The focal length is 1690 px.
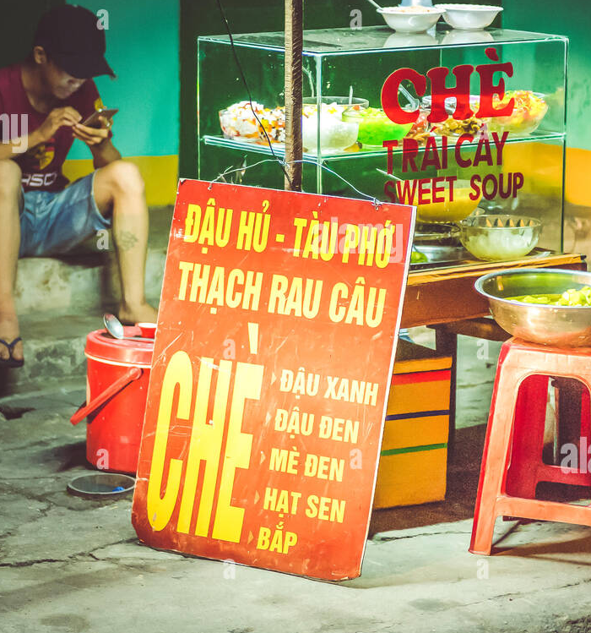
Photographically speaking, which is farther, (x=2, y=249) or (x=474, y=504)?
(x=2, y=249)

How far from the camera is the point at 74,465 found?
22.5ft

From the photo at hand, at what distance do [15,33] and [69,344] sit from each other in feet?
6.37

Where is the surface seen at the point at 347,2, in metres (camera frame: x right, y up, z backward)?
(0.30, 1.84, -9.89)

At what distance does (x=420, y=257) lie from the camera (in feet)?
21.0

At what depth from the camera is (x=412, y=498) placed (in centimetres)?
635

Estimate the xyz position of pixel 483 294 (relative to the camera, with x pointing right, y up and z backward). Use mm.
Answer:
(658, 77, -5913)

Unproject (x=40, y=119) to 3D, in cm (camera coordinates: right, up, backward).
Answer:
(-121, 94, -809)

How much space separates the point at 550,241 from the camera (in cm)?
695

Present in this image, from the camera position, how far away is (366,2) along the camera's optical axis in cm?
997

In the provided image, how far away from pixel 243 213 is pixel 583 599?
68.1 inches

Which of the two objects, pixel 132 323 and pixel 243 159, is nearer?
pixel 243 159

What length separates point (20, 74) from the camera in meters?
8.06

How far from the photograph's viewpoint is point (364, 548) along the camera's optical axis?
5.69 m

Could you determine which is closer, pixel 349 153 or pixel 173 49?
pixel 349 153

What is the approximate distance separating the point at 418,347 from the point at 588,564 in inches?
44.8

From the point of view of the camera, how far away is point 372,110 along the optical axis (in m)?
6.30

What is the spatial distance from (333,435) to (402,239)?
69 centimetres

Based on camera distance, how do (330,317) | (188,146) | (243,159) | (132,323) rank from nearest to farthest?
(330,317) → (243,159) → (132,323) → (188,146)

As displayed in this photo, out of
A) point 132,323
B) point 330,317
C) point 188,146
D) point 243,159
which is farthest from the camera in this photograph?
point 188,146

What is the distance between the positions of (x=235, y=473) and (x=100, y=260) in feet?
10.1

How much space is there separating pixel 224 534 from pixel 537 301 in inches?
53.1

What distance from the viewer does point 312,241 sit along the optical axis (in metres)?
5.70
